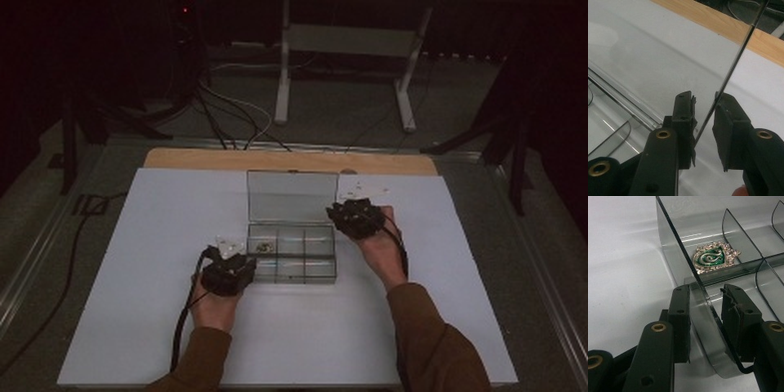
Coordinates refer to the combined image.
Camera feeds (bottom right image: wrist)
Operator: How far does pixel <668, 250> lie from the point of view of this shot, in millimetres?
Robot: 124 mm
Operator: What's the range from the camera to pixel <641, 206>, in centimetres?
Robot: 18 cm
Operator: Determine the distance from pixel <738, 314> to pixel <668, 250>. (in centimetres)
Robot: 7 cm
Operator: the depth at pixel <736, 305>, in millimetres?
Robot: 75 mm
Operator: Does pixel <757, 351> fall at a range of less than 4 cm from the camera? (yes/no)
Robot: no
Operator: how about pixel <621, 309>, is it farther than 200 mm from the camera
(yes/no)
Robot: no
